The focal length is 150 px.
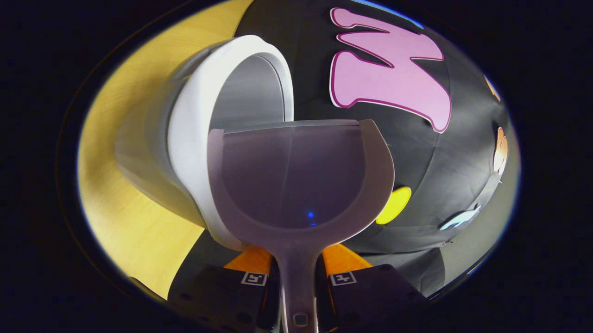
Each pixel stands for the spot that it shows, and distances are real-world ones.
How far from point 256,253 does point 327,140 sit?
0.142 metres

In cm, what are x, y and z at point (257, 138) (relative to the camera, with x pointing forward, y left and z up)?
(15.4, 4.3, 4.0)

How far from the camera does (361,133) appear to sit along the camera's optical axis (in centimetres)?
16.2

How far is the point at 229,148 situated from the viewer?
0.152 meters

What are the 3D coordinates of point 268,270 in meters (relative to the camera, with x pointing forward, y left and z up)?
(0.075, 0.019, -0.075)

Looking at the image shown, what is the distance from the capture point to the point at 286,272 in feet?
0.271

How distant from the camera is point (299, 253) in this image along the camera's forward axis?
0.100 m

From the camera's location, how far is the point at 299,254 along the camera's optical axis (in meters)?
0.099

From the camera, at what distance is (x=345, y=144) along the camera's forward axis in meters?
0.156

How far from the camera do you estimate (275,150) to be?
15.3 centimetres

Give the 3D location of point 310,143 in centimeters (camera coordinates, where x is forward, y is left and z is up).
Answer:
(15.5, -1.4, 3.2)

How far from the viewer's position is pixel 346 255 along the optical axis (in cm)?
9.0

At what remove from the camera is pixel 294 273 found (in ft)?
0.273

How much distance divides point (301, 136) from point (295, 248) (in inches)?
4.92

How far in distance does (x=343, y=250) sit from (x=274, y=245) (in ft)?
0.185

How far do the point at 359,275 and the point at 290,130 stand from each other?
6.29 inches
